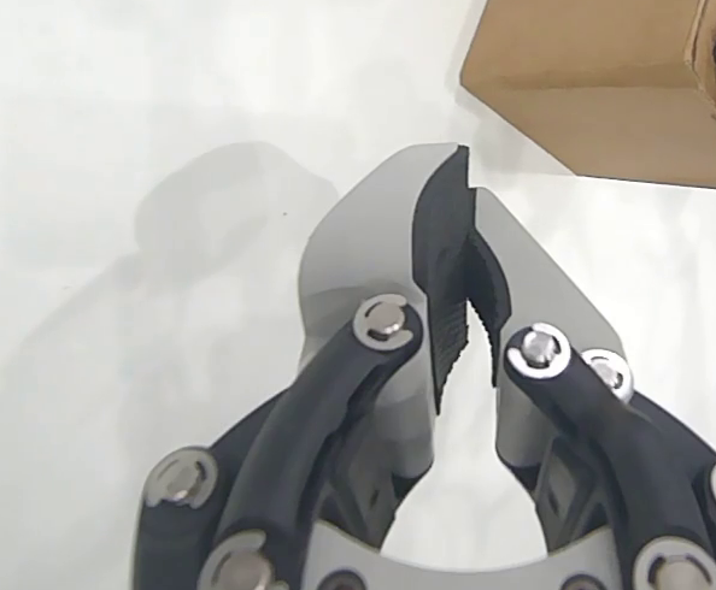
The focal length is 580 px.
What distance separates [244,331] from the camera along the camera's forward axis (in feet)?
0.50

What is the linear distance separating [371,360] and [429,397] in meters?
0.01

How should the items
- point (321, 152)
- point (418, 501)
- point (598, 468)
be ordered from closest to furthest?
point (598, 468) → point (321, 152) → point (418, 501)

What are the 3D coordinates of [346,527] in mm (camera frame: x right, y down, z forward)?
(-1, 30, 81)

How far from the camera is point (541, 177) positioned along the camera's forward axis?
0.703ft

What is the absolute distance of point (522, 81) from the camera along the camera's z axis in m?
0.16

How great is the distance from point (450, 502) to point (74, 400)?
13.4 centimetres

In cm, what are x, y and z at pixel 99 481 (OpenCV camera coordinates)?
(-5.5, 3.9, 14.1)

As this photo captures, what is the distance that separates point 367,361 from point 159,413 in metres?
0.08

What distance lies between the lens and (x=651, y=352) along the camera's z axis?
11.75 inches

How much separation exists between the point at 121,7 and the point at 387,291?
3.38 inches

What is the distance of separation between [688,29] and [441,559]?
0.19 metres

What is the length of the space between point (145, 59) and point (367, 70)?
5.9 cm

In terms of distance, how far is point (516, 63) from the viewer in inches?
6.28

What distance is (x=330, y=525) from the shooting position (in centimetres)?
7.9

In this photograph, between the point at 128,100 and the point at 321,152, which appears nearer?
the point at 128,100

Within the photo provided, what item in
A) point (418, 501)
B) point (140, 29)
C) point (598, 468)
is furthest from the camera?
point (418, 501)

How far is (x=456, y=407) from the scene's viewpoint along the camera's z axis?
8.24 inches

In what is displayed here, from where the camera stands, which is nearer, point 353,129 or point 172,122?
point 172,122

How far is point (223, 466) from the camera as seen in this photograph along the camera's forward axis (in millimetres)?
82

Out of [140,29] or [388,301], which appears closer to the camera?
[388,301]

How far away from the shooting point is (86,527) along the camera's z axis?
0.463 ft

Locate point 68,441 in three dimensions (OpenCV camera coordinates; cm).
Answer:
(-5.9, 3.0, 13.5)
